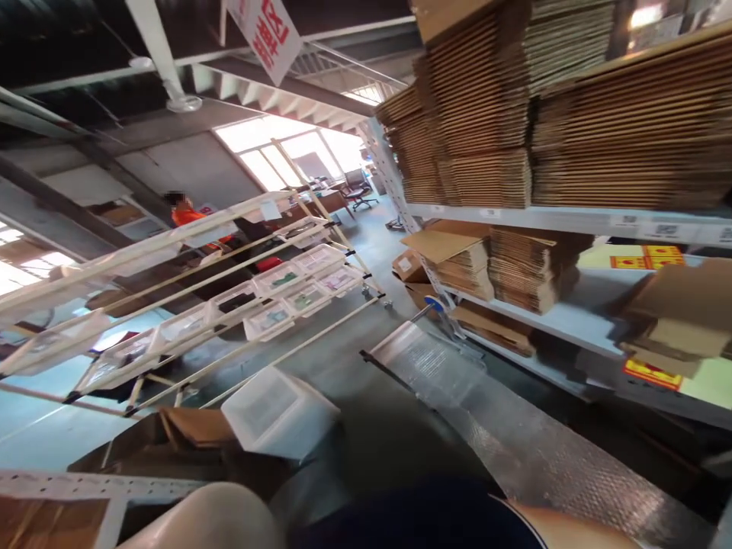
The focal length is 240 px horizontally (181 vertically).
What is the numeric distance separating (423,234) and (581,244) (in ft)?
1.51

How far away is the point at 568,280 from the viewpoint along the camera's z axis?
0.73 metres

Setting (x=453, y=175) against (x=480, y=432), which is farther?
(x=480, y=432)

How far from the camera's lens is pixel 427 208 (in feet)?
2.43

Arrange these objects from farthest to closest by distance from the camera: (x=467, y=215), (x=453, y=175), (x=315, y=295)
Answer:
(x=315, y=295) > (x=467, y=215) > (x=453, y=175)

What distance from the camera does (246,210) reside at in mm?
1270

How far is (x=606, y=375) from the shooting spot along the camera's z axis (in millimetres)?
811

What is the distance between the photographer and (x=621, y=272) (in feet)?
2.53

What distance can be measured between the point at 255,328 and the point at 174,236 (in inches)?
41.79

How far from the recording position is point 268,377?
1.50 m

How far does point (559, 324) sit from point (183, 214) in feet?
12.42

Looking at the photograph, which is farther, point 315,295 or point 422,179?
point 315,295

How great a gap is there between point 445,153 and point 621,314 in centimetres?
79.1

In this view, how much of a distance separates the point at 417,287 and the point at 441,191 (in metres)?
0.98

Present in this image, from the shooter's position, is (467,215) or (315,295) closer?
(467,215)

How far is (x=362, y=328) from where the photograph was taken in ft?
6.33

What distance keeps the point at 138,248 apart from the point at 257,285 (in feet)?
2.13

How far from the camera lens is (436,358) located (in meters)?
1.00

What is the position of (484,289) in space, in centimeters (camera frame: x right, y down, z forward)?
(43.4, 7.5, 83.7)

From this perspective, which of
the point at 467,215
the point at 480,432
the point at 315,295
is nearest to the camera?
the point at 467,215

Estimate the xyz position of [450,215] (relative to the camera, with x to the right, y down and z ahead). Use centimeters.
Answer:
(25.4, -23.2, 68.7)

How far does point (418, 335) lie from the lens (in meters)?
1.10

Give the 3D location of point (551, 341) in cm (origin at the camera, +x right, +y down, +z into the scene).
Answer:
(82.0, 39.3, 98.6)
